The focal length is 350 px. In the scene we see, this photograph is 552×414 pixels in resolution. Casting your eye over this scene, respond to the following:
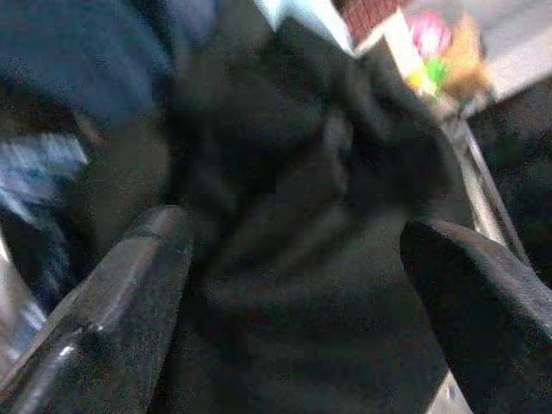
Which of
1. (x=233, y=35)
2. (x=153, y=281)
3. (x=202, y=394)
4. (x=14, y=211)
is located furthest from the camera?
(x=233, y=35)

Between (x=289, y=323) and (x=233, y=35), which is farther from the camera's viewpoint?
(x=233, y=35)

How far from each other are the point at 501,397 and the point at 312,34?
20.2cm

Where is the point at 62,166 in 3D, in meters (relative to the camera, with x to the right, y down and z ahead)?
(-0.107, -0.020, 0.172)

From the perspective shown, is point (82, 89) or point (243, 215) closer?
point (243, 215)

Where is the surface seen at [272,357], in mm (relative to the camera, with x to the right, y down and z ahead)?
(-2, 59, 135)

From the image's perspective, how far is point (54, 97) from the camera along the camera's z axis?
0.178m

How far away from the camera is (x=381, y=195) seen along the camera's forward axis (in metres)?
0.170

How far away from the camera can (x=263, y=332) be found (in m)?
0.135

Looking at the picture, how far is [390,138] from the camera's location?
0.605ft

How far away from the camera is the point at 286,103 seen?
0.582 feet

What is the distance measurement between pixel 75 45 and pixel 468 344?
0.218 meters

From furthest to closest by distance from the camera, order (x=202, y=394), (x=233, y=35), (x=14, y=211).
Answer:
(x=233, y=35)
(x=14, y=211)
(x=202, y=394)

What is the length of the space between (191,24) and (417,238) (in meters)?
0.196

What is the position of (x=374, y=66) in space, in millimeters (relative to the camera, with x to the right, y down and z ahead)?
(57, -82, 206)

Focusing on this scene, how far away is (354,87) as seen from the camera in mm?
193

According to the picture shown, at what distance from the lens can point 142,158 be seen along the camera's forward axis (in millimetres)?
167

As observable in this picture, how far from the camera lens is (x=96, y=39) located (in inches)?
7.47

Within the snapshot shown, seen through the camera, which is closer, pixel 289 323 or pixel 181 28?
pixel 289 323

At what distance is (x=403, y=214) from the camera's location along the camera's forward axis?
17.0 centimetres

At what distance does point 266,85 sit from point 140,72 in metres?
0.071

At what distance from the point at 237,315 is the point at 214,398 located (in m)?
0.032

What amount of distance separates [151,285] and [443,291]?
0.065 meters
